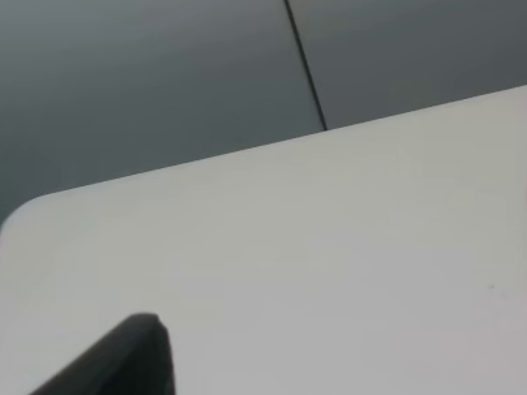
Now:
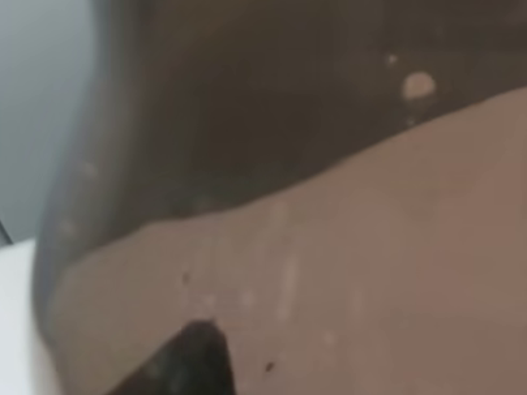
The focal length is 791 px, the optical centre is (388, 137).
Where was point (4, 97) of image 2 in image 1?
[335, 19]
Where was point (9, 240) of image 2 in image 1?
[320, 106]
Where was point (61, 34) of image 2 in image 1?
out of view
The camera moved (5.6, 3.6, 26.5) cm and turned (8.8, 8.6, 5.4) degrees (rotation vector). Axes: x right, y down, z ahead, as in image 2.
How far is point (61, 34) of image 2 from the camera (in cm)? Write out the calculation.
Same point in image 1: out of view, so can't triangulate
Depth by eye ≈ 45.0 cm
